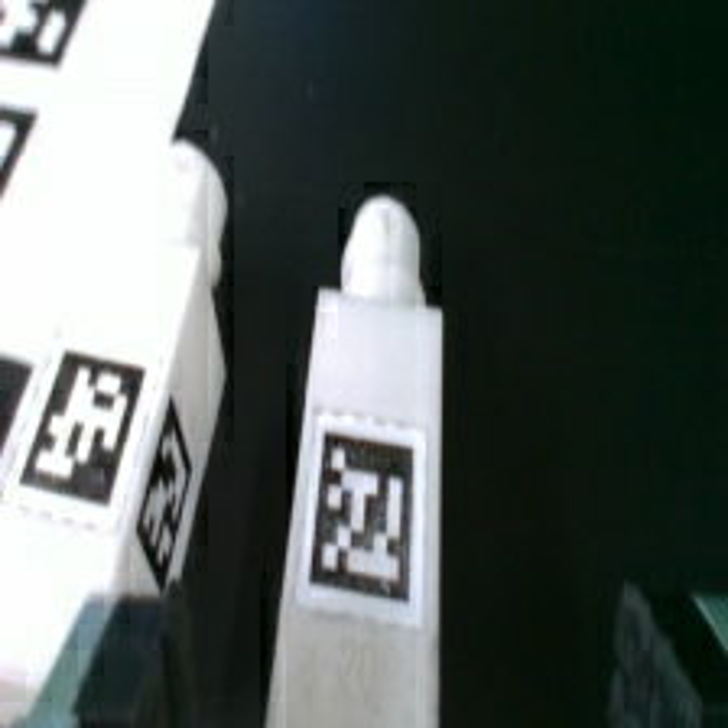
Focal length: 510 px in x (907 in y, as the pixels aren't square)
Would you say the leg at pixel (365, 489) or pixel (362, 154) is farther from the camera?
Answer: The more distant is pixel (362, 154).
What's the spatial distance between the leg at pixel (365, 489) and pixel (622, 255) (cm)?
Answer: roughly 11.1 centimeters
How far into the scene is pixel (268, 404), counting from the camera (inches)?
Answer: Estimated at 5.8 inches.
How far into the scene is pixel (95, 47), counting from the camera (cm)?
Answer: Its depth is about 19.7 centimeters.
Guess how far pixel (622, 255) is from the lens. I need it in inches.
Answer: Pixel (622, 255) sits about 6.7 inches away.
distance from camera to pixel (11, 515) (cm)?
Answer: Close to 10.2 centimeters.
